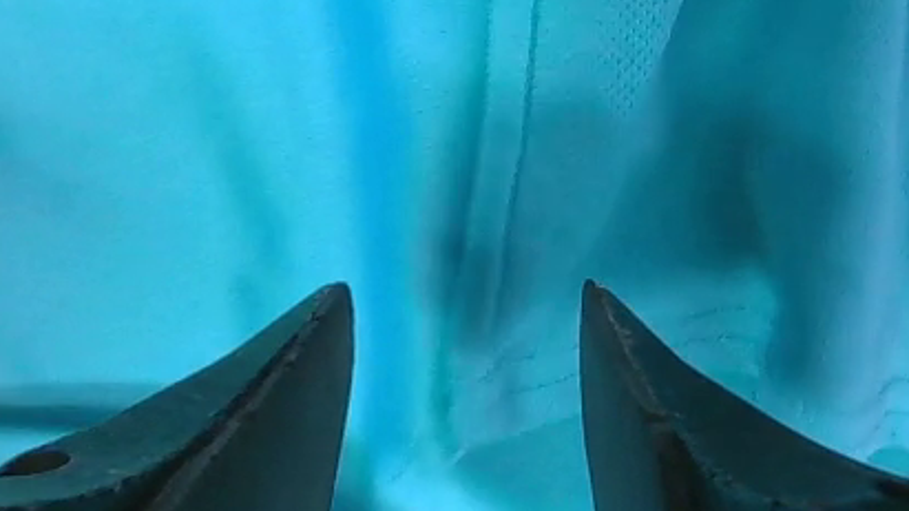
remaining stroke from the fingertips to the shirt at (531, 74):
50mm
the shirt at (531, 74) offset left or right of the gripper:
13mm to the right
